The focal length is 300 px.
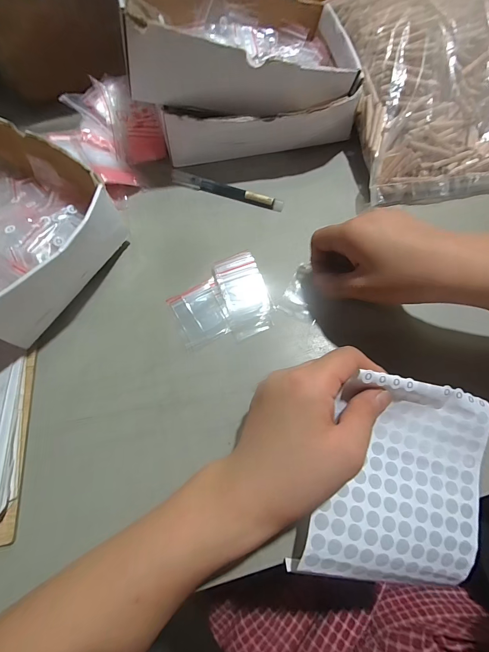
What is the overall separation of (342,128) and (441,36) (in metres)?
0.123

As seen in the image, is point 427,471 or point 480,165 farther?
point 480,165

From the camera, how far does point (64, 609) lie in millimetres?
166

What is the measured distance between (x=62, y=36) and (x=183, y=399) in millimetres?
488

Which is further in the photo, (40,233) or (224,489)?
(40,233)

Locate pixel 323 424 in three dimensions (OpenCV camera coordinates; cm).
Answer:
(4.6, 5.7, 17.3)

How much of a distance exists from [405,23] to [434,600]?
2.062 ft

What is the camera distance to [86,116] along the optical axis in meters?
0.358

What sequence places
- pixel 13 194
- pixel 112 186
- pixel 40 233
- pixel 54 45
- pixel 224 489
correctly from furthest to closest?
pixel 54 45
pixel 112 186
pixel 13 194
pixel 40 233
pixel 224 489

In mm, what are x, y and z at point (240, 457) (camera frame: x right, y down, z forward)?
(-2, 84, 189)

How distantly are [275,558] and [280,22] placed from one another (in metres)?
0.593

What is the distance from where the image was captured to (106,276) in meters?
0.304

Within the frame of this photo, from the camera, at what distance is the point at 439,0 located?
333 millimetres

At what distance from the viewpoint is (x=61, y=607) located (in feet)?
0.551

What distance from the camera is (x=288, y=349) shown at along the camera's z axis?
278 mm

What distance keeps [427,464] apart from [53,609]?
26.2cm

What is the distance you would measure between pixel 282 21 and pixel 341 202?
0.267 m

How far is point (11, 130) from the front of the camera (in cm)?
28.4

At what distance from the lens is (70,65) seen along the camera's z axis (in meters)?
0.416

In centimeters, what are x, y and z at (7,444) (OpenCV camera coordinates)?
(-19.2, 9.6, 24.0)

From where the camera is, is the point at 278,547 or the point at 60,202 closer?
the point at 278,547

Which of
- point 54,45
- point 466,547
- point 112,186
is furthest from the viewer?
point 54,45

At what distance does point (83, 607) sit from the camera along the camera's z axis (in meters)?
0.164
